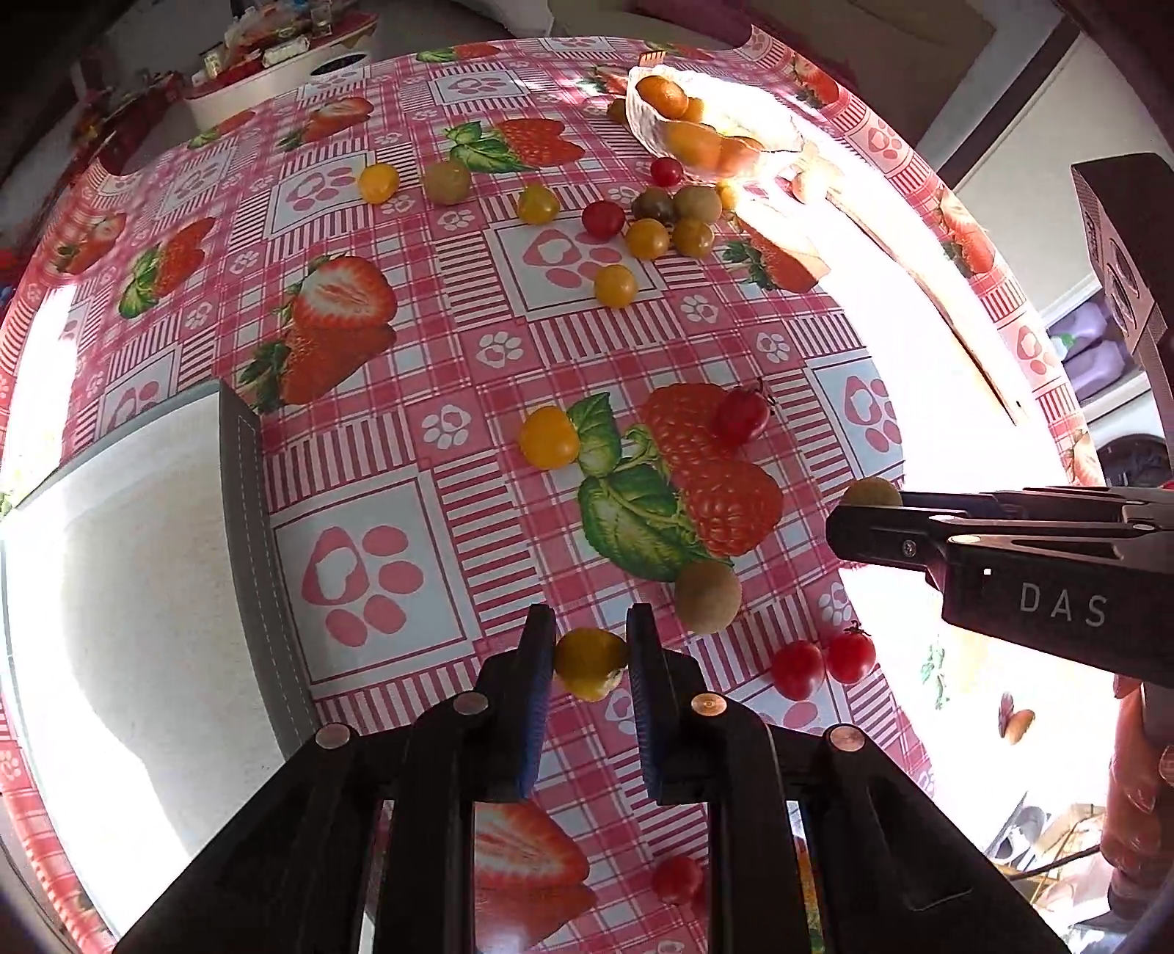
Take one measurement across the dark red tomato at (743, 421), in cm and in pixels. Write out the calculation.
True size ≈ 2.2 cm
Edge pixels: (732, 389), (750, 441)
Size in the image = √((750 - 732)² + (441 - 389)²) = 55 px
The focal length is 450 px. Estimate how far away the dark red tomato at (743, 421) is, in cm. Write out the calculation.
Depth = focal length × true size / size in the image = 450 × 2.2 / 55 = 18.0 cm
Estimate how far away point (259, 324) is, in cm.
16.4
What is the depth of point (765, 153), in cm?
18.9
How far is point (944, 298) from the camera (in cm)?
24.0
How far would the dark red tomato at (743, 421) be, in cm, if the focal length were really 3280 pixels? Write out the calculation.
Depth = focal length × true size / size in the image = 3280 × 2.2 / 55 = 131.2 cm
